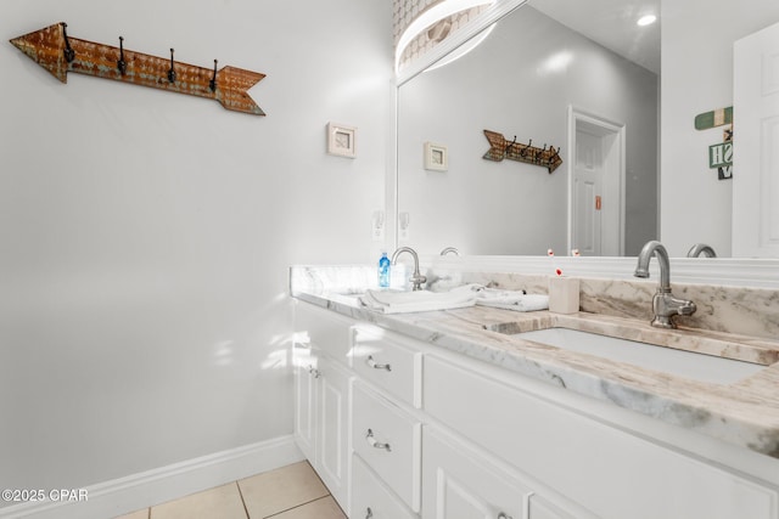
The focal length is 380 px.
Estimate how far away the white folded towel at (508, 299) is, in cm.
121.2
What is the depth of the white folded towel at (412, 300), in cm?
121.3
